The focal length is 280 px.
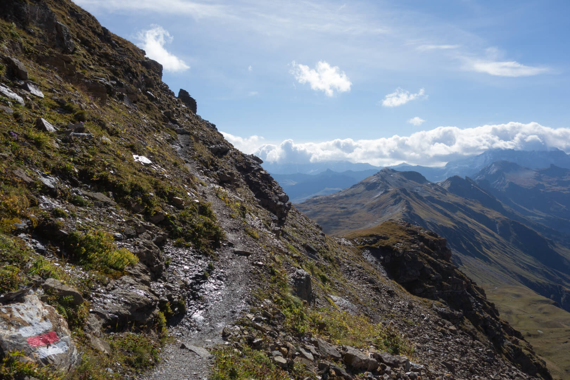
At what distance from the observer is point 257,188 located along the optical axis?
4950 centimetres

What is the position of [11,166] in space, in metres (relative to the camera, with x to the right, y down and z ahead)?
(-11.83, -1.03, 12.06)

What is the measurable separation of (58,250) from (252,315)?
9.02 m

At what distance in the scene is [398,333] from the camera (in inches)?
1006

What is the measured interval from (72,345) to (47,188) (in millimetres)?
8728

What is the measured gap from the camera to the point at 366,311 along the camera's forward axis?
34750 mm

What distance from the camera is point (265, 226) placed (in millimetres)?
34594

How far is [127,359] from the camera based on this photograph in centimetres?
895

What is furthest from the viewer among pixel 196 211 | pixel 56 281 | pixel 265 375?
pixel 196 211

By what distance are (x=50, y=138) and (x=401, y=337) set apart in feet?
102

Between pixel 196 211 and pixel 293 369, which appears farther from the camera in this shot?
pixel 196 211

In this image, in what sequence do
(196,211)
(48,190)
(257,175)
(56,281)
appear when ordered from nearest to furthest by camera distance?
(56,281)
(48,190)
(196,211)
(257,175)

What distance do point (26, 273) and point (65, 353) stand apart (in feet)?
10.4

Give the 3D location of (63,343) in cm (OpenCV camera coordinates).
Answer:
(-556, 384, 699)

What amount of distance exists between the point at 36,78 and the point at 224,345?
2266cm

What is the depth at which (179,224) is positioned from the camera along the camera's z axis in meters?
18.8

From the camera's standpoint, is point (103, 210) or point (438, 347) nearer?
point (103, 210)

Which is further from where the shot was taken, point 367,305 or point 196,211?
point 367,305

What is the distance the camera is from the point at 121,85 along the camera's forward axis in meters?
35.8

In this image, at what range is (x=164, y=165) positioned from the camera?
25984 millimetres

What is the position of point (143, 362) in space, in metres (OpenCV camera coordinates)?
(-4.68, 5.69, 9.20)

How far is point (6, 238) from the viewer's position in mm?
9094

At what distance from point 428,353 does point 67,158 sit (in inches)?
1332
